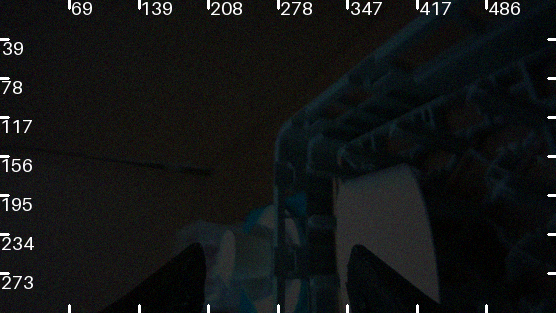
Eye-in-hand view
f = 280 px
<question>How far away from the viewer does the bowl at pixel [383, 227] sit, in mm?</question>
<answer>185</answer>
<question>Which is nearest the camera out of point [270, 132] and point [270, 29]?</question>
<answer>point [270, 29]</answer>
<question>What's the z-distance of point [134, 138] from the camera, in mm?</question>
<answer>784</answer>
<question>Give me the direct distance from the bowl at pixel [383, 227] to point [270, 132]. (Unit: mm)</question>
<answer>447</answer>
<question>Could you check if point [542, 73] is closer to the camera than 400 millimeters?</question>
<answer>Yes</answer>
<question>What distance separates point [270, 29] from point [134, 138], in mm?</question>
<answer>560</answer>
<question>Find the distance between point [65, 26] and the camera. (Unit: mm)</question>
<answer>394</answer>
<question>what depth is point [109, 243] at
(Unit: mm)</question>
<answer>1082</answer>
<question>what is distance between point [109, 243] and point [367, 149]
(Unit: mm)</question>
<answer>1154</answer>
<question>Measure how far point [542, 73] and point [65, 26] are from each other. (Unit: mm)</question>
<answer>537</answer>
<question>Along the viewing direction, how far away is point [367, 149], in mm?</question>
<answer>253</answer>
